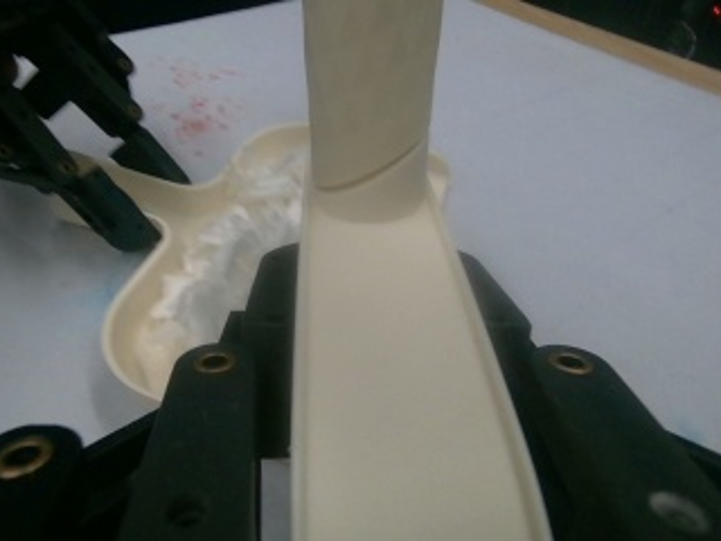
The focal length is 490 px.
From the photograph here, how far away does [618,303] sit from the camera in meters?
0.217

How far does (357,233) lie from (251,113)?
249mm

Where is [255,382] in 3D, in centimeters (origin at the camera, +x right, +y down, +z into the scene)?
(-1.5, 1.6, 6.8)

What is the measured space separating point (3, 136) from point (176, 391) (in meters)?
0.164

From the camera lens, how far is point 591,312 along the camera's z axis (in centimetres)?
21.2

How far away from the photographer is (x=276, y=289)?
9.0cm

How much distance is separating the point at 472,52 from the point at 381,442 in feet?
1.311

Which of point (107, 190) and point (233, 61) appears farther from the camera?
point (233, 61)

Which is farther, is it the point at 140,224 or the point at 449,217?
the point at 449,217

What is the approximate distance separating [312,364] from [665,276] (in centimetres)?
21.4

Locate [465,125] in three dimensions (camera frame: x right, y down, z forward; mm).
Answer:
(66, -93, 318)

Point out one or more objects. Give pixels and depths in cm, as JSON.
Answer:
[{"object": "cream plastic hand brush", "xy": [379, 339], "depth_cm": 7.8}]

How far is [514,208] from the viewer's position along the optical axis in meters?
0.260

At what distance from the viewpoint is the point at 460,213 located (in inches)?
10.03

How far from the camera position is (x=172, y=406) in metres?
0.061

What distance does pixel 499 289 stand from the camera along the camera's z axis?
92mm

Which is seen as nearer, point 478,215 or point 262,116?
point 478,215

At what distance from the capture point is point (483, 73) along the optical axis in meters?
0.374
